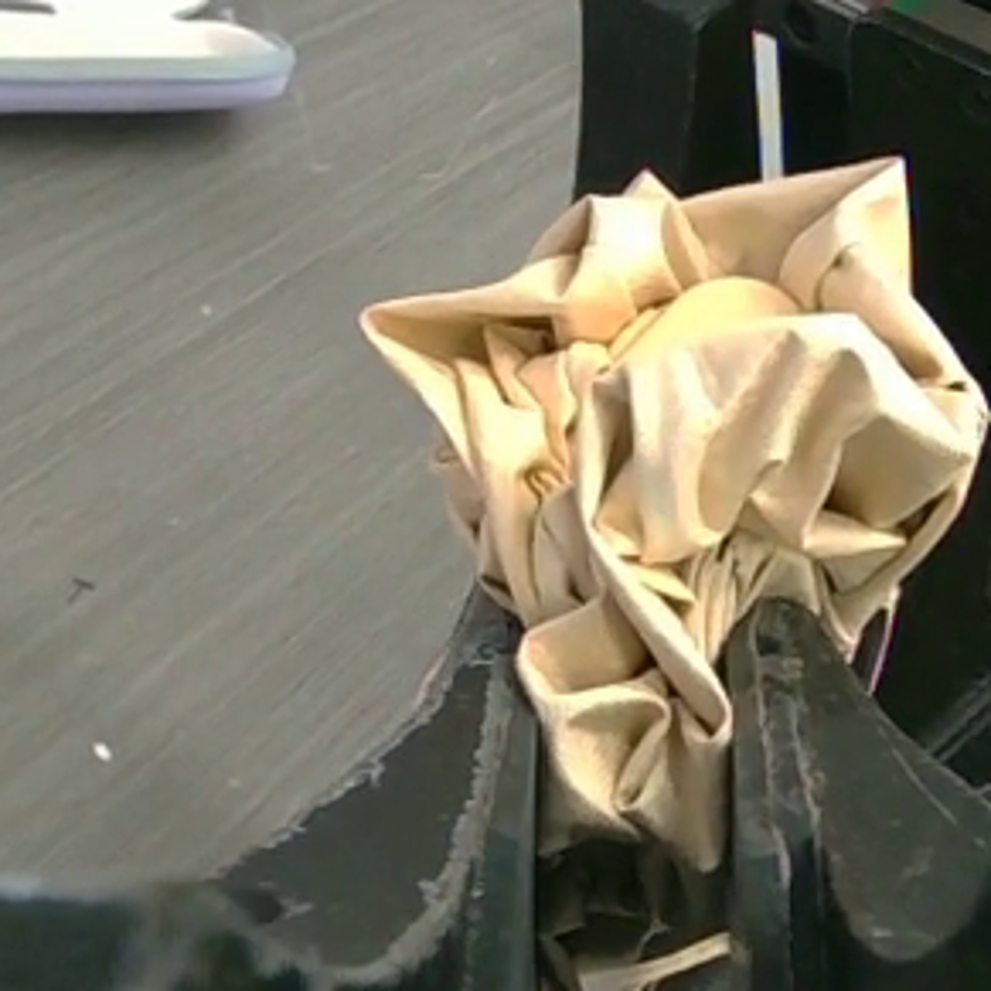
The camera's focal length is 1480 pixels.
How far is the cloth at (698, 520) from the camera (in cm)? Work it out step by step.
Real span ~ 4.7 cm
Opposite edges: (493, 591), (986, 422)
Span in the image = sqrt((986 - 493)**2 + (591 - 422)**2) = 521 px
Distance = focal length * real span / span in the image = 1480 * 4.7 / 521 = 13.4 cm
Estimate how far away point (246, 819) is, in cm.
42.2
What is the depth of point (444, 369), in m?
0.134
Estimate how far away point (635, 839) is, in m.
0.124
